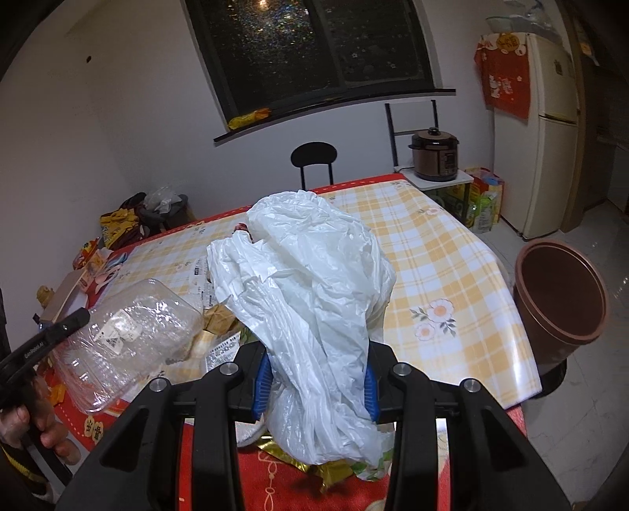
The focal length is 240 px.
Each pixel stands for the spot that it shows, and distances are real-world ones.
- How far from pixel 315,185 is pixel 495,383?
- Approx. 1.458 m.
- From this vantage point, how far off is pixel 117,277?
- Approx. 0.666 m.
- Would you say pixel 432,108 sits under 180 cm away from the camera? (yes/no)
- Yes.
